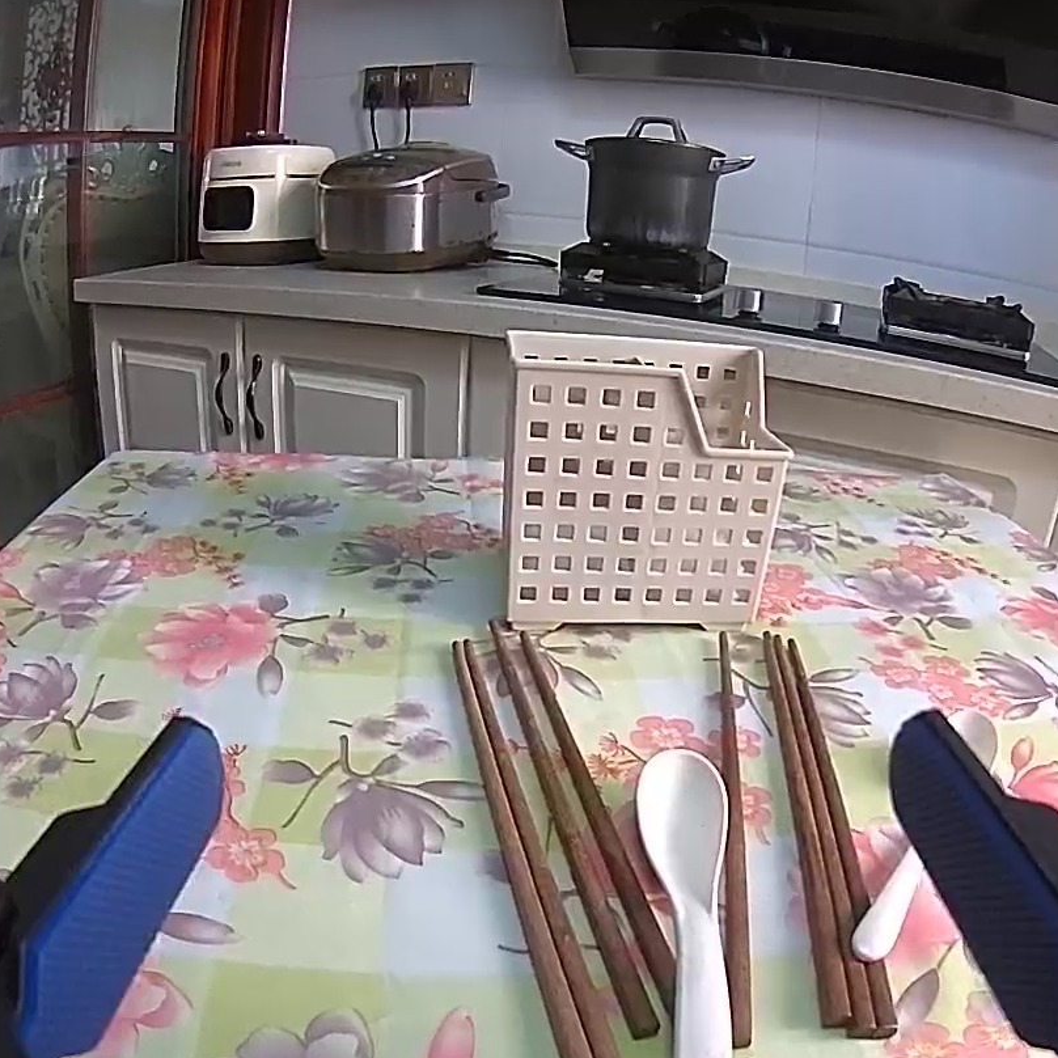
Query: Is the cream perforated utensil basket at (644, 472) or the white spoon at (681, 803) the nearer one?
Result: the white spoon
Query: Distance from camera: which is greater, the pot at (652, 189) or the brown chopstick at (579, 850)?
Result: the pot
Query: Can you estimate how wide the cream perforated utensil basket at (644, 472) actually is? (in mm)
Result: 144 millimeters
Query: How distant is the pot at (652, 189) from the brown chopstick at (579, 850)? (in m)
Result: 0.966 meters
